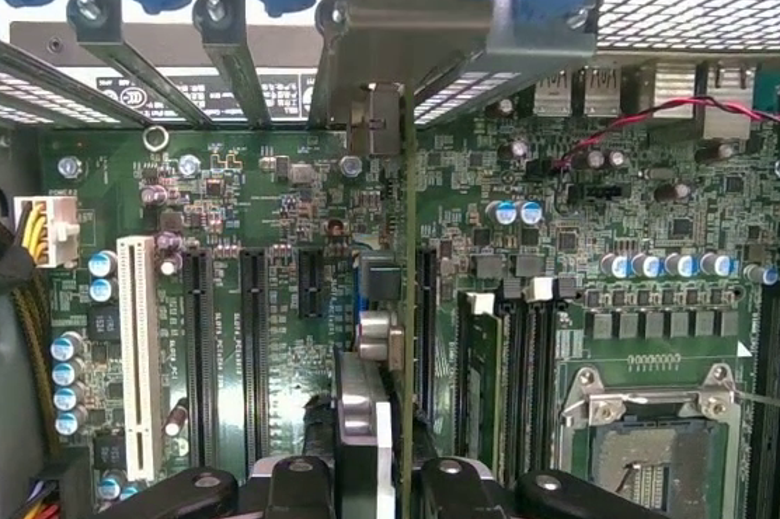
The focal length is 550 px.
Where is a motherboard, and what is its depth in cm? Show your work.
Pixel: (589, 288)
Edge pixels: (53, 289), (758, 334)
Span in pixels = sqrt((758 - 53)**2 + (334 - 289)**2) = 706 px
Real span ~ 27.4 cm
Distance from the camera = focal length * real span / span in pixels = 550 * 27.4 / 706 = 21.3 cm
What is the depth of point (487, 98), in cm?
14.0
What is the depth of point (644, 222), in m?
0.211
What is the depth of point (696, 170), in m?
0.211
